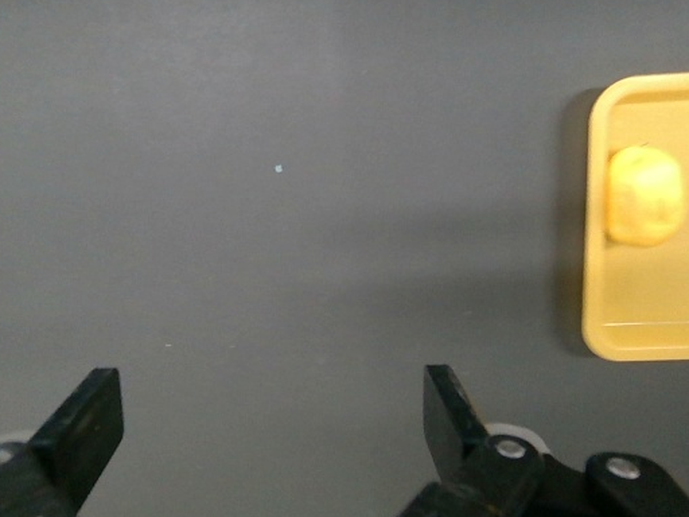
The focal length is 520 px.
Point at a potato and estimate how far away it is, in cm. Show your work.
Position in the image: (643, 194)
Opposite edges: (646, 146), (646, 247)
Span in pixels = 247 - 146 = 101 px
True span ≈ 8.8 cm
Depth = focal length * true span / span in pixels = 520 * 8.8 / 101 = 45.3 cm
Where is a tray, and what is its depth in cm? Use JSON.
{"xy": [638, 327], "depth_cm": 50.4}
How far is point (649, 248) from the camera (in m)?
0.493
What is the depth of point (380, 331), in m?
0.527
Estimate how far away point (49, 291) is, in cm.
54.1
